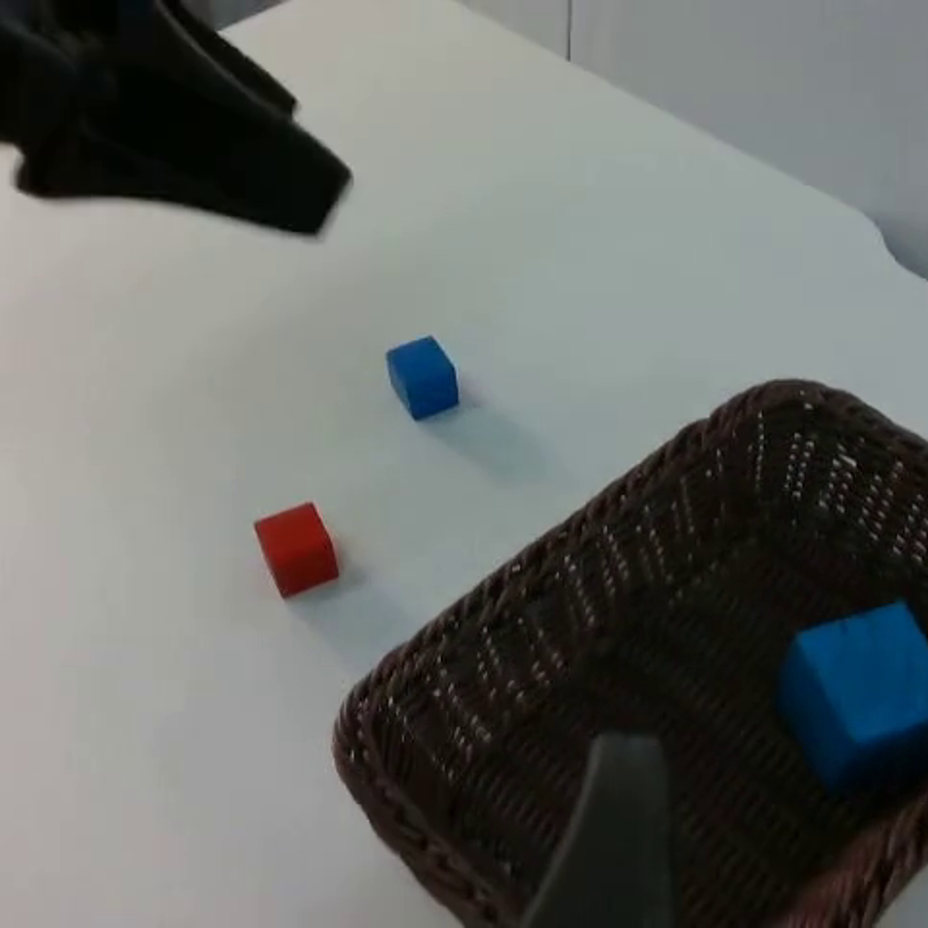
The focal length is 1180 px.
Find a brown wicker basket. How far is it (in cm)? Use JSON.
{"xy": [519, 640], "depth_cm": 49.1}
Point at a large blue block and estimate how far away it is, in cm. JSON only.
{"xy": [869, 693], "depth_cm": 45.3}
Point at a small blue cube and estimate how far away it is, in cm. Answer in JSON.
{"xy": [422, 377], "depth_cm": 62.1}
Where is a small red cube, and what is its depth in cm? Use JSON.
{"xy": [298, 548], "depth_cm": 54.5}
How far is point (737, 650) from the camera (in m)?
0.53
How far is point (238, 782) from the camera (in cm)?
49.7
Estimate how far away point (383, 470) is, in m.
0.61
